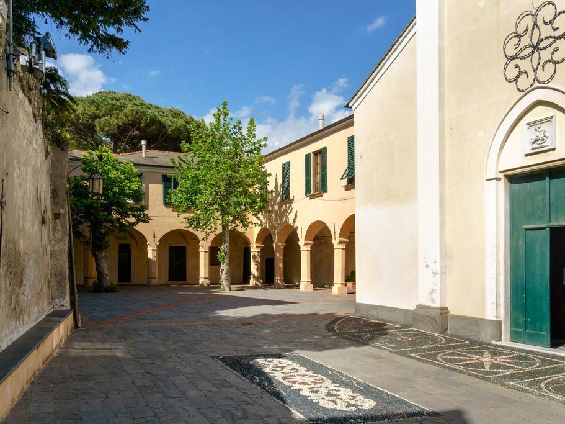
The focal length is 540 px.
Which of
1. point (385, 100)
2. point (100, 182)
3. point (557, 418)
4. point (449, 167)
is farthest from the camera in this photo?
point (100, 182)

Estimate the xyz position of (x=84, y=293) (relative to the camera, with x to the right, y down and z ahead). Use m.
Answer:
(-7.85, 3.23, 21.36)

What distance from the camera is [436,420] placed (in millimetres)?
5009

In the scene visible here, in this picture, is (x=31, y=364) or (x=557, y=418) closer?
(x=557, y=418)

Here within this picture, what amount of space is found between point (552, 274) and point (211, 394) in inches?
265

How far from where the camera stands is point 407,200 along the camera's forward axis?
11443 millimetres

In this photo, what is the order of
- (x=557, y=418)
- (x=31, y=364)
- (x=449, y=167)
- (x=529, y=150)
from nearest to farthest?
(x=557, y=418) < (x=31, y=364) < (x=529, y=150) < (x=449, y=167)

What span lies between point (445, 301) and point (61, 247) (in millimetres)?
7394

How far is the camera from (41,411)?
514 centimetres

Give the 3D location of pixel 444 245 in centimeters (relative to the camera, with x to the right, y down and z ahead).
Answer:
(309, 64, 1019)

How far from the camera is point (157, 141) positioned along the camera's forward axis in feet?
122

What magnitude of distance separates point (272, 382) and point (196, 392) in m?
0.99

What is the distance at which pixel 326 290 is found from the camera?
24.4m

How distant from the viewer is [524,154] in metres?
8.72

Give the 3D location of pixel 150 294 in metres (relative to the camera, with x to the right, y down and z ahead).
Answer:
(-5.17, 3.23, 21.05)

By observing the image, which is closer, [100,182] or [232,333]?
[232,333]

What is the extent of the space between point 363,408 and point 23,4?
412 inches

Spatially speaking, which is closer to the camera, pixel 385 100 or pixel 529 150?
pixel 529 150

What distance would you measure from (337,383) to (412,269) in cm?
532

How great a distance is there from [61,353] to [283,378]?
143 inches

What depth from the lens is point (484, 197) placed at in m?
9.35

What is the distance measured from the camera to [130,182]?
23520 millimetres

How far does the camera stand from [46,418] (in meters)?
4.93
